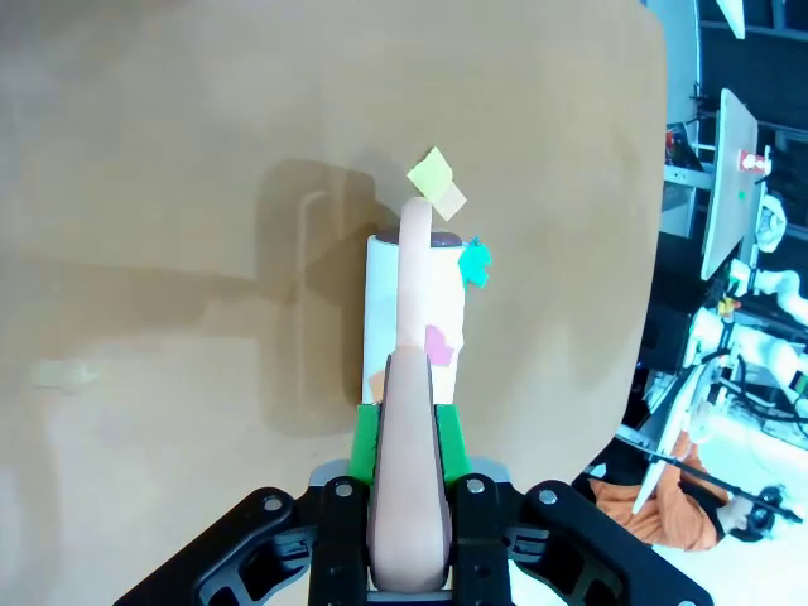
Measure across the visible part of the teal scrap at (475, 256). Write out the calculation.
Real span ≈ 2.8 cm
Edges: (473, 284), (477, 237)
Span in the image = √((477 - 473)² + (284 - 237)²) = 47 px
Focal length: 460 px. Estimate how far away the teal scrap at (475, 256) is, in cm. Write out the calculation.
Depth = focal length · real span / span in the image = 460 · 2.8 / 47 = 27.4 cm
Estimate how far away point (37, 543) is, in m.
0.134
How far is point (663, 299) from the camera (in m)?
1.380
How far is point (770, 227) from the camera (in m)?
2.639
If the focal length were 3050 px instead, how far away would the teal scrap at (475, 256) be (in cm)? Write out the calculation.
Depth = focal length · real span / span in the image = 3050 · 2.8 / 47 = 181.7 cm
